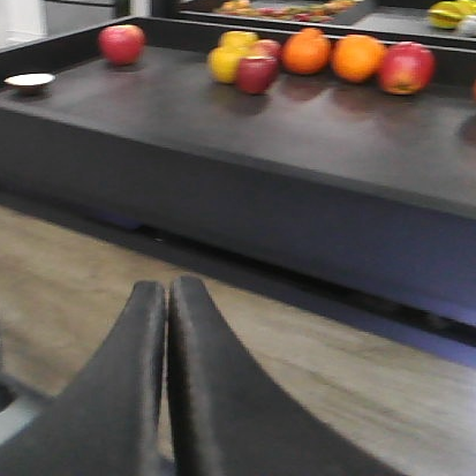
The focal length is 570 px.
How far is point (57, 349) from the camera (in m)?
1.08
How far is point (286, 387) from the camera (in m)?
0.81
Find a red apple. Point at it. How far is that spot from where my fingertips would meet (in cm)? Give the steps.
Where the fingertips would meet: pixel (167, 318), depth ≈ 12.0 cm
Red apple: pixel (407, 66), depth ≈ 104.8 cm
Forward = object depth − fingertip depth = 104.8 − 12.0 = 92.8 cm
Right of the fingertips ≈ 44.2 cm
Down from the fingertips ≈ -23.2 cm
Distance = √(forward² + right² + down²) = √(92.8² + 44.2² + (-23.2)²) = 105.4 cm
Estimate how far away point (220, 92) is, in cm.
111.0
